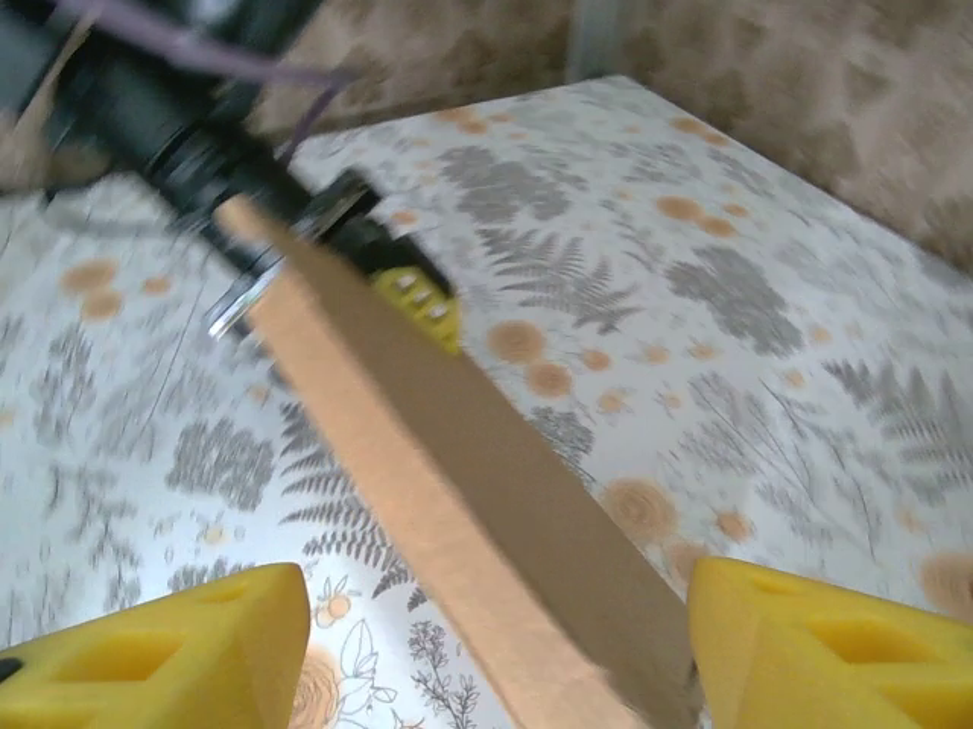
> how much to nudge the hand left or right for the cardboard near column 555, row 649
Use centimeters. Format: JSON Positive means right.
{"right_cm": 1.5}
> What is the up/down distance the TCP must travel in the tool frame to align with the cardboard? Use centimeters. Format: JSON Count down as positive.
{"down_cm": 5.5}
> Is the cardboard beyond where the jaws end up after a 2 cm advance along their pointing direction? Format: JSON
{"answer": true}
